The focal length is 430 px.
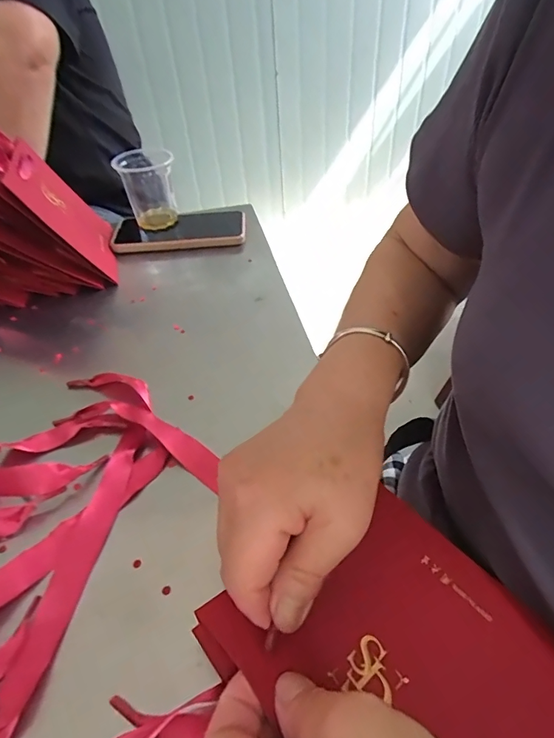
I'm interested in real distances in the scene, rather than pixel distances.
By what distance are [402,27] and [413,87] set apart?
215 mm

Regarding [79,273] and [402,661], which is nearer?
[402,661]

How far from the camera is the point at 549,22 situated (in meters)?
0.18

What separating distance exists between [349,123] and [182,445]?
1.87 metres

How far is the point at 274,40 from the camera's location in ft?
5.38

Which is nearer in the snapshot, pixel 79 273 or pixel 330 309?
pixel 79 273

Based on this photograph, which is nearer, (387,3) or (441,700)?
(441,700)

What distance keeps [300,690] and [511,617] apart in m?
0.12

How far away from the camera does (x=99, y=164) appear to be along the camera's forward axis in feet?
2.67

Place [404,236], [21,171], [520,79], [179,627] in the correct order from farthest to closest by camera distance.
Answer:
1. [21,171]
2. [404,236]
3. [179,627]
4. [520,79]

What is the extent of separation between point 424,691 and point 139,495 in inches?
7.67

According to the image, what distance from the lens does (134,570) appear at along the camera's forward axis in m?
0.26

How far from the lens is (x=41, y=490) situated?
0.925ft

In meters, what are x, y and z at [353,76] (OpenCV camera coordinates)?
(0.308, -1.176, 1.739)

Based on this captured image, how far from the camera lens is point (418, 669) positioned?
0.673ft

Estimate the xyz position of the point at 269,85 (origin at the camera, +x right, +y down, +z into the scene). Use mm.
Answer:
(-30, -1105, 1690)

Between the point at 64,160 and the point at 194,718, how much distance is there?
0.84 meters

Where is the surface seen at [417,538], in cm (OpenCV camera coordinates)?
(8.1, 9.8, 25.1)

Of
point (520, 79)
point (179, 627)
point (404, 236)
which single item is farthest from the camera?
point (404, 236)

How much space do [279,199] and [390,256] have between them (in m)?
1.70

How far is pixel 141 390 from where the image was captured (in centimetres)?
35.3

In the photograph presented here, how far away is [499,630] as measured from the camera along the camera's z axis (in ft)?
0.71

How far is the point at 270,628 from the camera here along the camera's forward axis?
19.7 cm
